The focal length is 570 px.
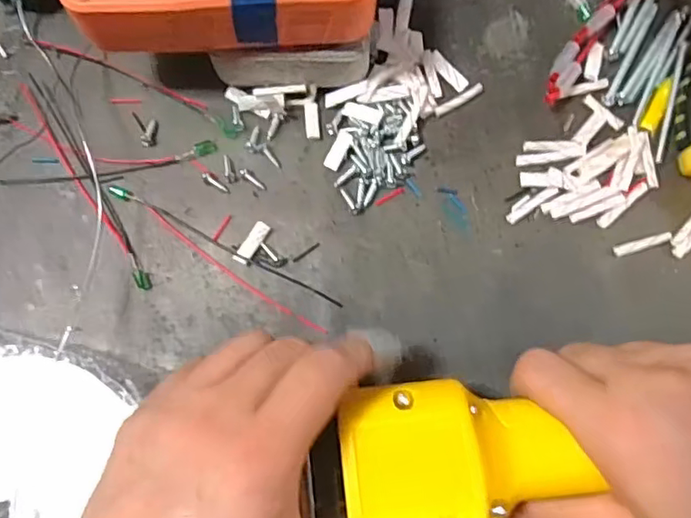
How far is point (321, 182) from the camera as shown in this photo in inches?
10.89

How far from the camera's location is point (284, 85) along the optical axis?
277 millimetres

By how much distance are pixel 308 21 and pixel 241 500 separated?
0.185 meters

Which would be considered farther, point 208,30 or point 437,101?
point 437,101

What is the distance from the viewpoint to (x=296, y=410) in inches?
7.22

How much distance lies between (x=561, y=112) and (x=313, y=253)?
0.464 feet

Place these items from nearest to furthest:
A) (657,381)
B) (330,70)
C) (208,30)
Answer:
(657,381), (208,30), (330,70)

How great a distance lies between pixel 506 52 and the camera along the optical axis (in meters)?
0.294

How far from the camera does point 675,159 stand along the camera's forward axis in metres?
0.276

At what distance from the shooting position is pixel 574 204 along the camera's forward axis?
0.271 metres

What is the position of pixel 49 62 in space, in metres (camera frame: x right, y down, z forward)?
(-0.151, -0.100, 0.293)

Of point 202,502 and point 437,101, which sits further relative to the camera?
point 437,101

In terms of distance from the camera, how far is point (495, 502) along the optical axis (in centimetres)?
20.0

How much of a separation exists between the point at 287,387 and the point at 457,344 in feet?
0.323

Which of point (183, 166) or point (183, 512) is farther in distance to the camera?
point (183, 166)

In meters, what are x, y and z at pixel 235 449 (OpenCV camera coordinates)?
(-0.034, 0.059, 0.175)

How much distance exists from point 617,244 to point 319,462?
0.171m

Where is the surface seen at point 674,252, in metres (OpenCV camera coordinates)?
(0.152, -0.003, 0.267)

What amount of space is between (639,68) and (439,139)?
0.105 m

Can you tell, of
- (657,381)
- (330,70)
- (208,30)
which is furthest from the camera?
(330,70)

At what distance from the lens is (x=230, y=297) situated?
0.264 m

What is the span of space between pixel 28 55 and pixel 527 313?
27.9 centimetres

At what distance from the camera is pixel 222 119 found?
282 millimetres
